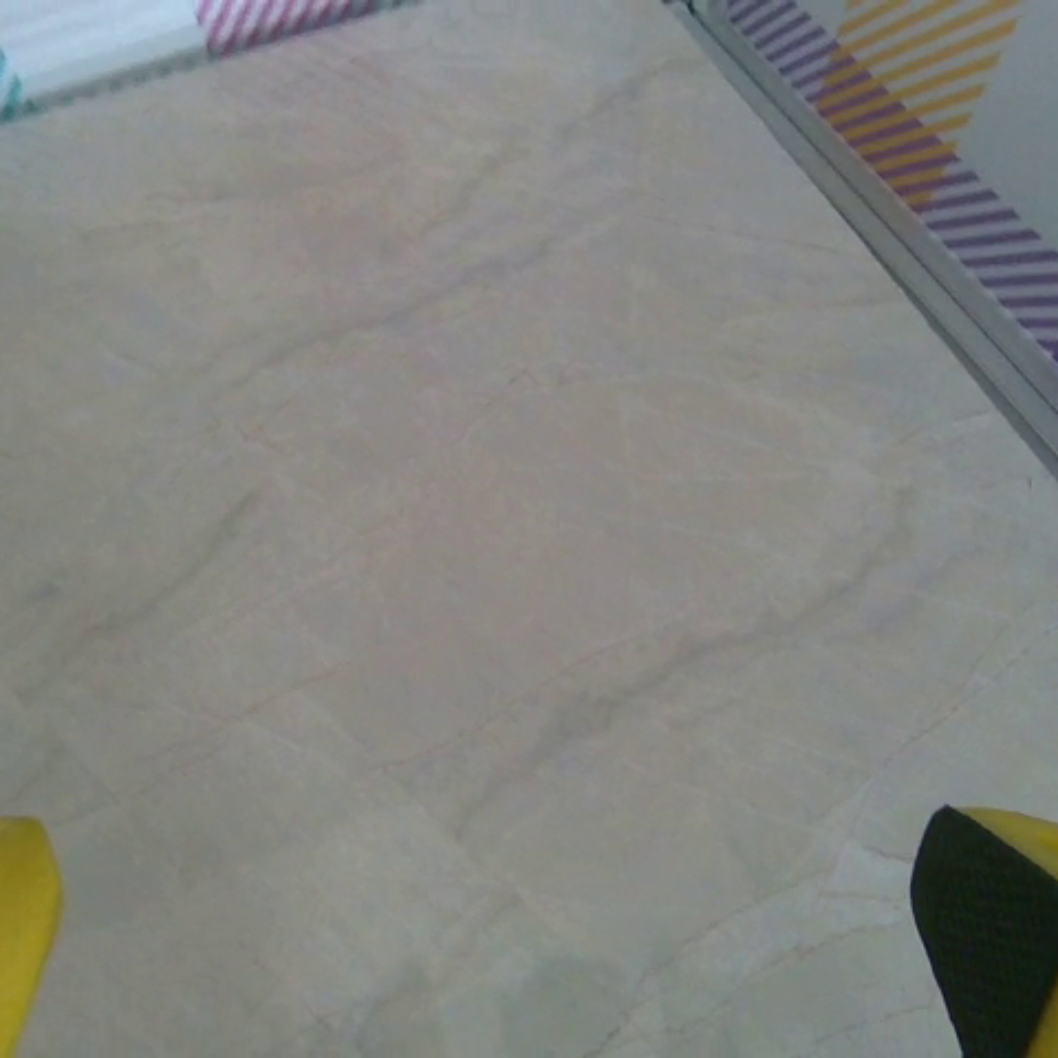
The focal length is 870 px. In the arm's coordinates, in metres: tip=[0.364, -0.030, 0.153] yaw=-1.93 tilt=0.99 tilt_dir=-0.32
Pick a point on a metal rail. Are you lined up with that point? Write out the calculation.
Metal rail: pixel (968, 331)
Spot straight below the gripper: (522, 961)
Offset right in the image ≈ 0.186 m
Offset up in the image ≈ 0.225 m
Image right, in the arm's axes = (cos(yaw), sin(yaw)) = (cos(-1.93), sin(-1.93)) = (-0.352, -0.936)
Image up, in the arm's axes = (-sin(yaw), cos(yaw)) = (0.936, -0.352)
Move = offset right * image right + offset up * image up = 0.186 * (-0.352, -0.936) + 0.225 * (0.936, -0.352) = (0.145, -0.253) m
New position = tip + move = (0.364, -0.030) + (0.145, -0.253) = (0.509, -0.283) m
Length of the move = sqrt(0.145^2 + (-0.253)^2) = 0.292 m
Lined up (within 0.02 m)? 0.292 >= 0.02, so no
